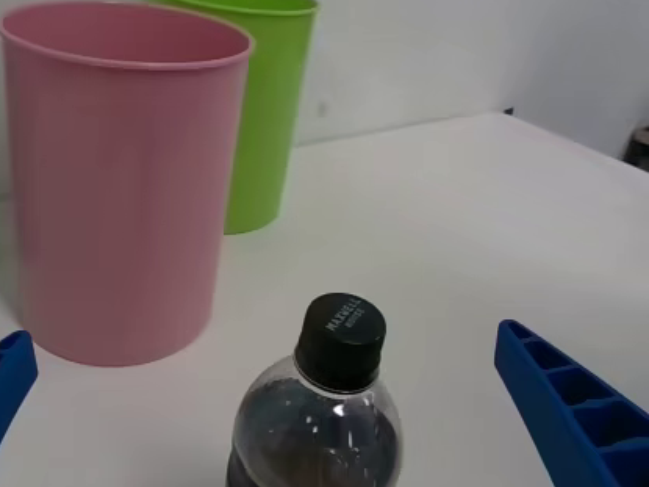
> Tell me the distance from the camera to the lime green bin at pixel x=263, y=97. A rough figure will do.
~22 in.
> Could you tell me the width of the pink bin at pixel x=122, y=176? A rough figure will do.
~6 in.
> Quick question, how long is the pink bin at pixel x=122, y=176? A rough figure will do.
~11 in.
> camera to the pink bin at pixel x=122, y=176 distance pls
A rough figure will do.
~14 in.
> The pink bin at pixel x=122, y=176 and the lime green bin at pixel x=263, y=97: distance? A rough figure will do.
~8 in.
